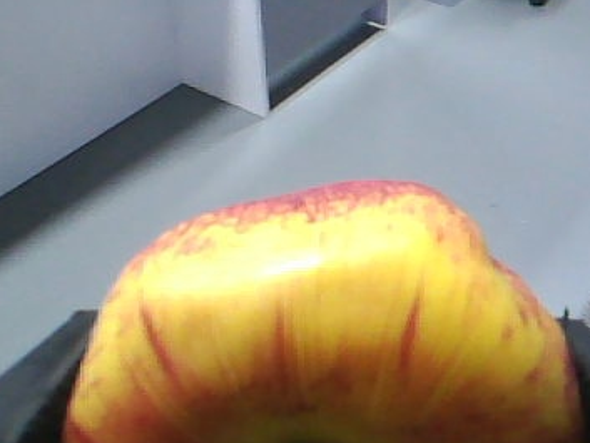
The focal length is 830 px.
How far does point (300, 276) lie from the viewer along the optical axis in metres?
0.09

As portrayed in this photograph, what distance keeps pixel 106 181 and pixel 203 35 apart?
49.2cm

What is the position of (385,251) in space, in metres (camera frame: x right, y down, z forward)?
(0.010, 0.003, 0.091)

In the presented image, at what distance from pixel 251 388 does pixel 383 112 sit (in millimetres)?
2207

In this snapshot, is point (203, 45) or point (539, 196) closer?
point (539, 196)

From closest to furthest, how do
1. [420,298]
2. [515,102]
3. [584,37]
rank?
[420,298], [515,102], [584,37]

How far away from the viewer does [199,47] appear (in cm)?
229.8

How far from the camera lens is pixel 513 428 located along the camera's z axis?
91 mm

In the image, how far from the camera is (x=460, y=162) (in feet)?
6.80

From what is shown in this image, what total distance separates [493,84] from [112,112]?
1077mm

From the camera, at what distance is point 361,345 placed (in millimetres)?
88

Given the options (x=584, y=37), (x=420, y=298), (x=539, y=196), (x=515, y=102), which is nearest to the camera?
(x=420, y=298)

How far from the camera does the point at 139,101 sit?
2327 millimetres

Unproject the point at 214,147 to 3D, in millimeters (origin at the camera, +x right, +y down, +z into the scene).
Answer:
(-211, -194, 2171)

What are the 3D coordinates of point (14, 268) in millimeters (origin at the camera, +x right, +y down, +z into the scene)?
(-618, 101, 1872)

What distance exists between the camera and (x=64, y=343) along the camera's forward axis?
0.11m

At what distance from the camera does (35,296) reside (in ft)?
5.91

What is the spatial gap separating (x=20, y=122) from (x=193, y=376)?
206.9 centimetres

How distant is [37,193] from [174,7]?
0.63 meters

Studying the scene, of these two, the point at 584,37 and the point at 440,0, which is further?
the point at 440,0

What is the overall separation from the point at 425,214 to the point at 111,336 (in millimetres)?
39

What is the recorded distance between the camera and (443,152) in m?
2.11

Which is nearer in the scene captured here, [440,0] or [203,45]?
[203,45]
